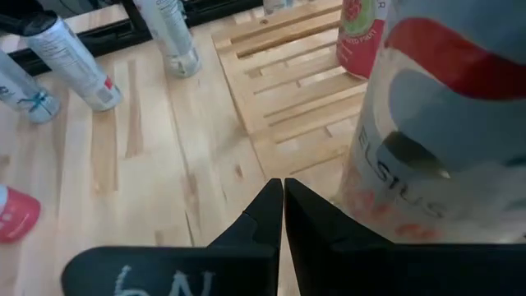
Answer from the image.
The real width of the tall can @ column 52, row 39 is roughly 59 mm.
